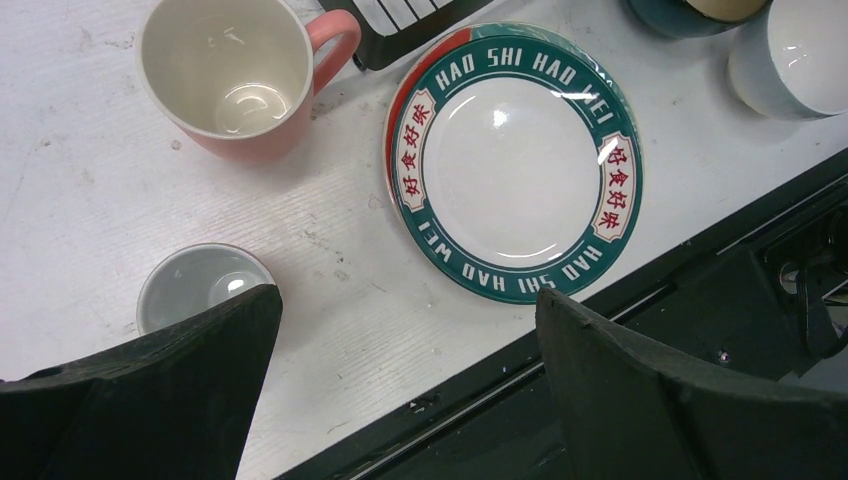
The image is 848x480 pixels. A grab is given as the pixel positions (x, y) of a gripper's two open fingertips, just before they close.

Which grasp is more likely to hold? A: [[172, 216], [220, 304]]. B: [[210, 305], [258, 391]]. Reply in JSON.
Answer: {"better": "A", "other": "misses"}

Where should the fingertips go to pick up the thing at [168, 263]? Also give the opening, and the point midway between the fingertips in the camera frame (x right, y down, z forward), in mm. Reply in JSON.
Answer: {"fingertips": [[174, 234], [213, 291]], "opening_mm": 39, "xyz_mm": [-129, 10, 244]}

